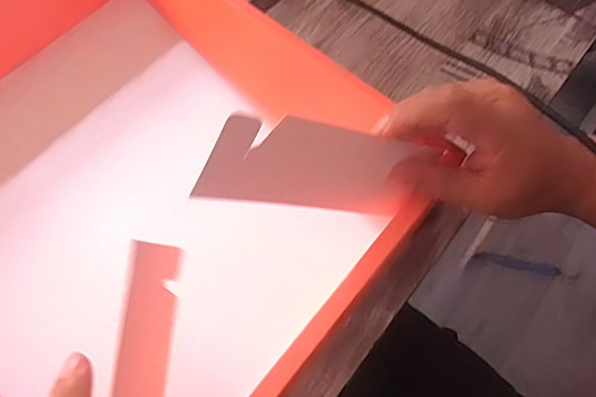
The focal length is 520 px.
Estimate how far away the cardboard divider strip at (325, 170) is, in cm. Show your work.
Opposite edges: (219, 135), (427, 152)
Real span ≈ 11.8 cm
Span in pixels = √((427 - 219)² + (152 - 135)²) = 209 px
Depth = focal length × real span / span in pixels = 520 × 11.8 / 209 = 29.4 cm
